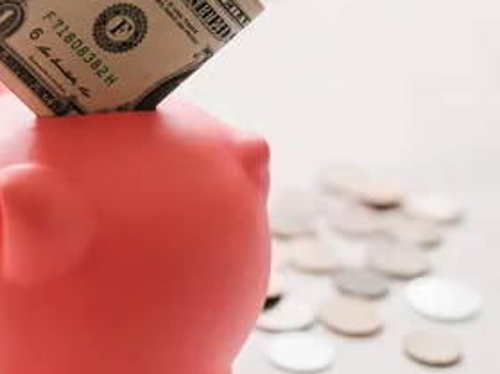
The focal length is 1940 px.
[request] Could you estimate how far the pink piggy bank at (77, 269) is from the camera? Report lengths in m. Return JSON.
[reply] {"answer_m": 0.513}
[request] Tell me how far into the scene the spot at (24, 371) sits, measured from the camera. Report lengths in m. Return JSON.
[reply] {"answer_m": 0.524}
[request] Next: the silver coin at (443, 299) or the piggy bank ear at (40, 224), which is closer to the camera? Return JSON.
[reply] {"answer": "piggy bank ear"}
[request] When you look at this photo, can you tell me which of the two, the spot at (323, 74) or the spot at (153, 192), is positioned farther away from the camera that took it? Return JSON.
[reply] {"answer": "spot at (323, 74)"}
